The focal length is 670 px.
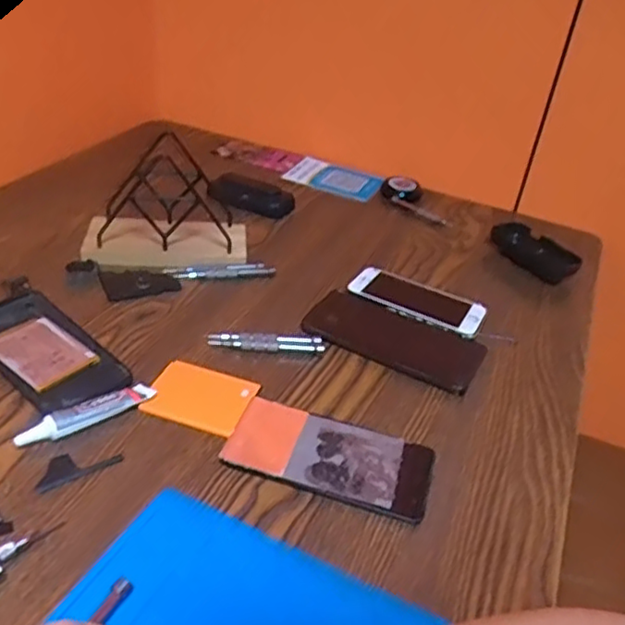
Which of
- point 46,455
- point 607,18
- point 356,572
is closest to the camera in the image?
point 356,572

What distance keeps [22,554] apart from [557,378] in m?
0.461

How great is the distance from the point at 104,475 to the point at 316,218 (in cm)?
44.6

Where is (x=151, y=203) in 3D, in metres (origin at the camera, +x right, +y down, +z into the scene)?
(-0.179, -0.121, 0.739)

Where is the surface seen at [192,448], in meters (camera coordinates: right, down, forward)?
(-0.089, 0.101, 0.495)

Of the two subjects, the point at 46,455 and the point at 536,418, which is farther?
the point at 536,418

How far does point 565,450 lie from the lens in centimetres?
54.0

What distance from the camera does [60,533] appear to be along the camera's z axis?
16.55 inches

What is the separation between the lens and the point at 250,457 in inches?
19.00

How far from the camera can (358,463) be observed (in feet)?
1.609

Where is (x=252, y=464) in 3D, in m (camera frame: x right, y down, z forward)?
(-0.043, 0.109, 0.479)

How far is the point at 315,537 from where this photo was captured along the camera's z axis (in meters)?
0.446

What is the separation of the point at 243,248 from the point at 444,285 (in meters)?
0.225

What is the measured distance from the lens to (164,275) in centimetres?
68.2

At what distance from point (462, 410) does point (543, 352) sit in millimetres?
131

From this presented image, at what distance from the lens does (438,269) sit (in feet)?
2.496

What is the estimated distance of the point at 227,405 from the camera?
53.3cm

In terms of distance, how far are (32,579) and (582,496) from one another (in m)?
0.715

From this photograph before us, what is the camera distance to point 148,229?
69.9 centimetres

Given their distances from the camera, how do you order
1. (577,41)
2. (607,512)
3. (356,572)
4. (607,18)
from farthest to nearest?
(607,512) → (577,41) → (607,18) → (356,572)

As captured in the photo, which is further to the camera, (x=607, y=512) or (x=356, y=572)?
(x=607, y=512)

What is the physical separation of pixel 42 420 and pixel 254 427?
154mm

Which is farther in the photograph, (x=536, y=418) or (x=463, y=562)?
(x=536, y=418)
